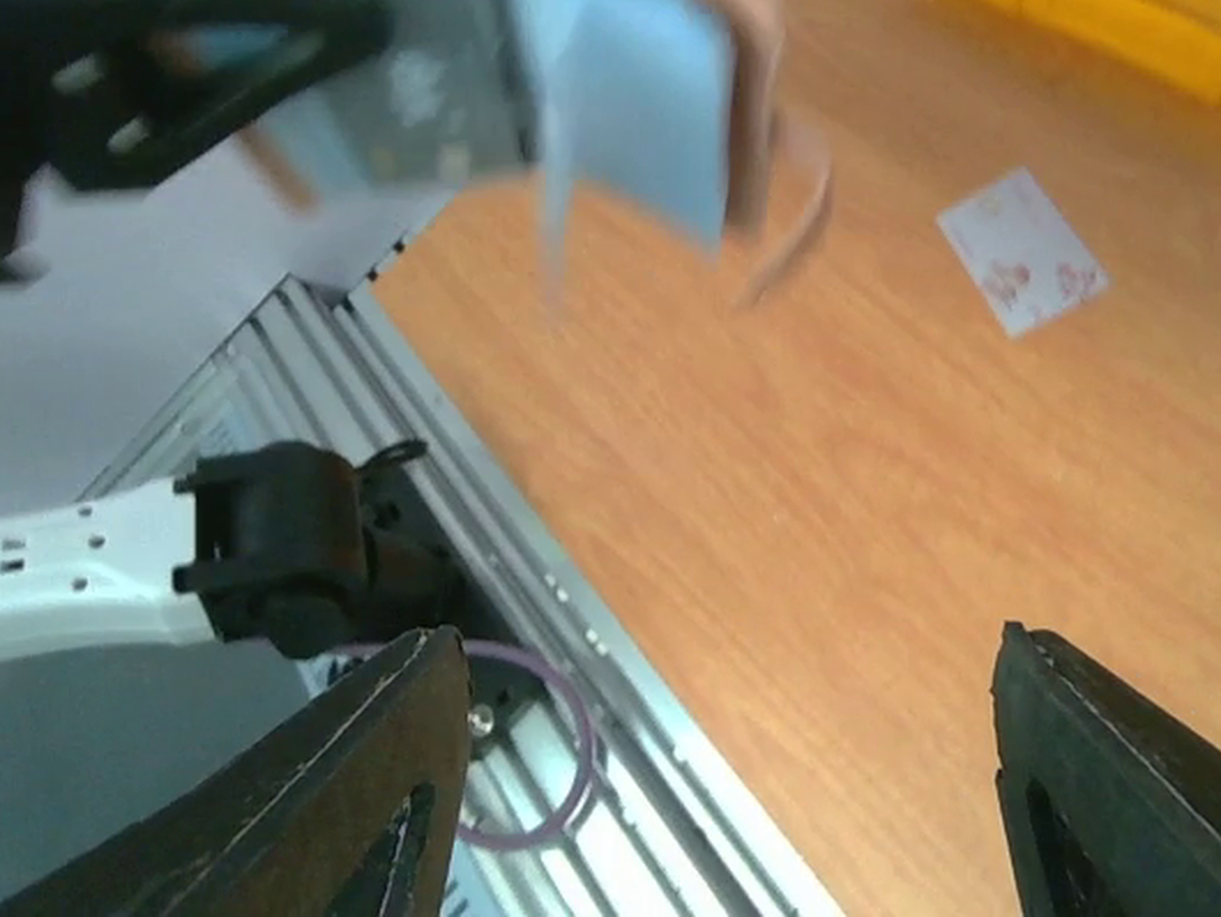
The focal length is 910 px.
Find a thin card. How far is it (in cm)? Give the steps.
Pixel: (1010, 236)
Opposite edges: (978, 279), (1065, 223)
Size in pixels = √((1065 - 978)² + (279 - 223)²) = 103 px
Physical size ≈ 5.2 cm
Depth = focal length × physical size / size in pixels = 910 × 5.2 / 103 = 45.9 cm
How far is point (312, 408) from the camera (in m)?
0.63
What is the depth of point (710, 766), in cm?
42.0
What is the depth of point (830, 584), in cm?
43.1
